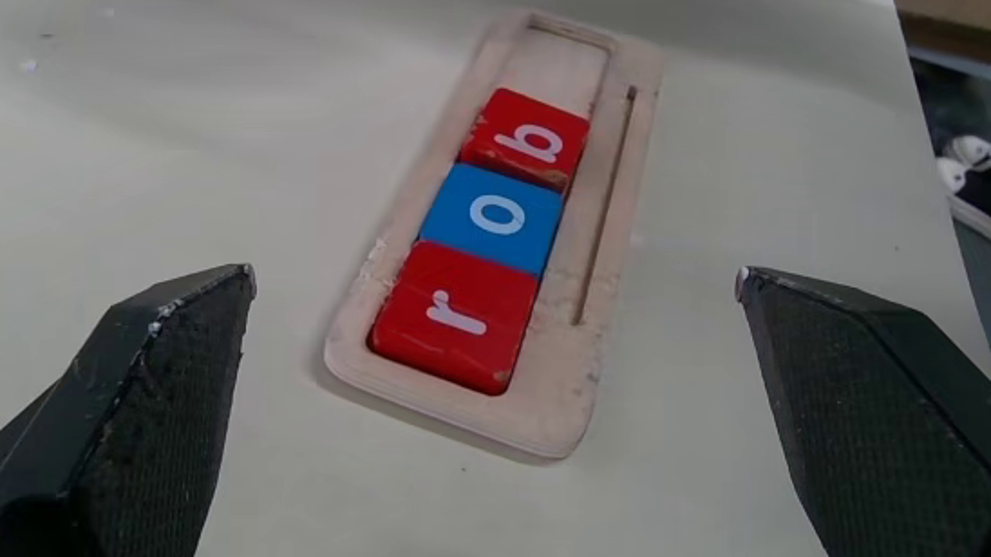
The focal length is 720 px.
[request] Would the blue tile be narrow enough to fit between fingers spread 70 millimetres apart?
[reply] yes
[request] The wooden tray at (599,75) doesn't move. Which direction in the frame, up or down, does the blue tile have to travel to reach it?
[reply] up
